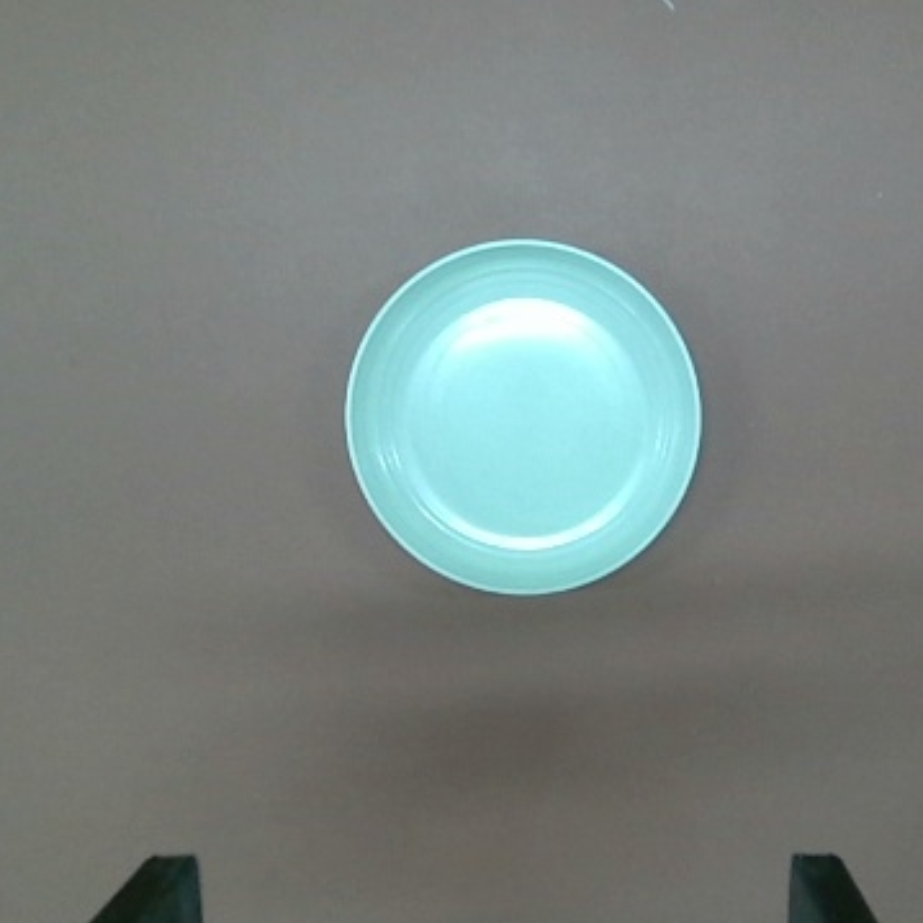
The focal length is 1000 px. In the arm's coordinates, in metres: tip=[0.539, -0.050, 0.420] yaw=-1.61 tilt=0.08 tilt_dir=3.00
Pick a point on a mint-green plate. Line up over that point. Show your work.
Mint-green plate: pixel (520, 386)
Where the gripper would land: (549, 488)
Error right in the picture: about -0.015 m
Error up in the picture: about 0.058 m
Picture right, in the arm's axes = (cos(yaw), sin(yaw)) = (cos(-1.61), sin(-1.61)) = (-0.039, -0.999)
Picture up, in the arm's axes = (-sin(yaw), cos(yaw)) = (0.999, -0.039)
Move = error right * picture right + error up * picture up = -0.015 * (-0.039, -0.999) + 0.058 * (0.999, -0.039) = (0.059, 0.013) m
Goal = tip + move = (0.539, -0.050) + (0.059, 0.013) = (0.598, -0.037) m
Distance to move = sqrt(0.059^2 + 0.013^2) = 0.060 m
Lined up to begin with (within 0.02 m)? 0.060 >= 0.02, so no
